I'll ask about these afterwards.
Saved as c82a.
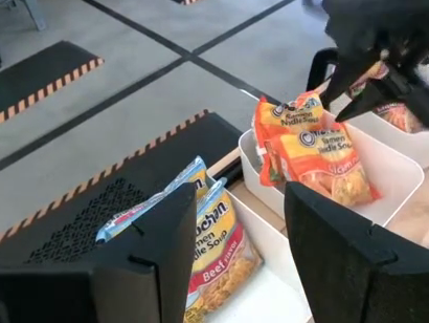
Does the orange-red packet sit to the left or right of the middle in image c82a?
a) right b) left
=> a
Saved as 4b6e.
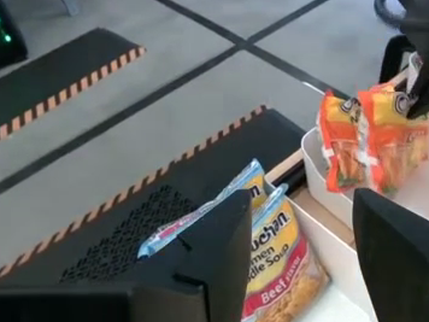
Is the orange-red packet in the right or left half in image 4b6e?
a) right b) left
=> a
